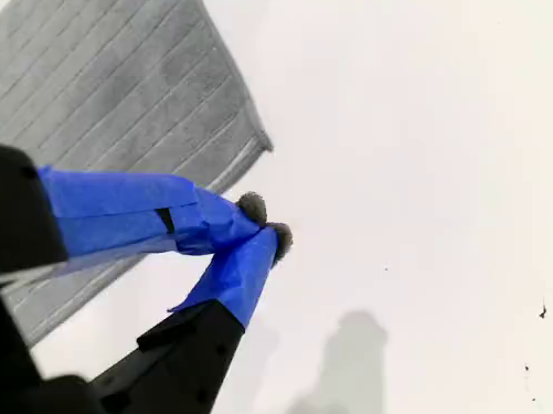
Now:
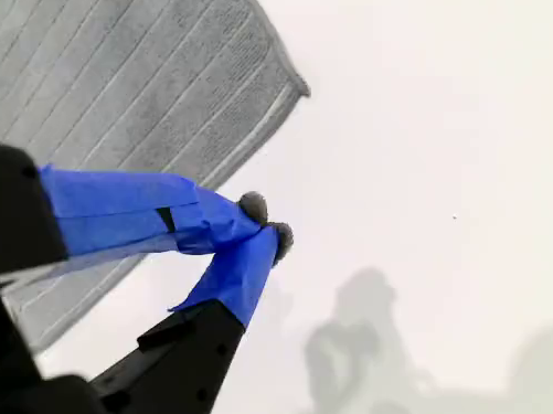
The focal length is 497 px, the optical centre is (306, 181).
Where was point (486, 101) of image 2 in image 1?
[419, 166]
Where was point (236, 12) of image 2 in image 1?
[217, 74]
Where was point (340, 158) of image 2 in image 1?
[291, 209]
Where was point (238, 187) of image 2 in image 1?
hidden
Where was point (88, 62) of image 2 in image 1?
[80, 106]
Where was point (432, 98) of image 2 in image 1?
[375, 161]
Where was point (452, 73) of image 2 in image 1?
[393, 140]
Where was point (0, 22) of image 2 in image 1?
[6, 65]
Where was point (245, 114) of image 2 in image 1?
[213, 163]
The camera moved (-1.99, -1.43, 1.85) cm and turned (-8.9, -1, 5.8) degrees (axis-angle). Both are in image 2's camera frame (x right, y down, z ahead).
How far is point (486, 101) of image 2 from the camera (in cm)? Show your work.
Same point in image 1: (419, 166)
Lens distortion: small
Corrected for the turn = (419, 166) rotated by (8.9, 1, -5.8) degrees = (424, 75)
Disparity in x = 424 - 486 = -62 px
Pixels from centre = 424 - 306 = 118 px
Depth = (focal length * move right - pixels from centre * move ahead) / disparity = (497 * (-1.99) - 118 * 1.85) / (-62) = (-989.03 - 218.3) / (-62) = -1207.33 / (-62) = 19.5 cm
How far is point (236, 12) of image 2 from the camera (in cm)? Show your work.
Same point in image 1: (217, 74)
Lens distortion: small
Corrected for the turn = (217, 74) rotated by (8.9, 1, -5.8) degrees = (207, 0)
Disparity in x = 207 - 236 = -29 px
Pixels from centre = 207 - 306 = -99 px
Depth = (focal length * move right - pixels from centre * move ahead) / disparity = (497 * (-1.99) - (-99) * 1.85) / (-29) = (-989.03 - (-183.15)) / (-29) = -805.88 / (-29) = 27.8 cm
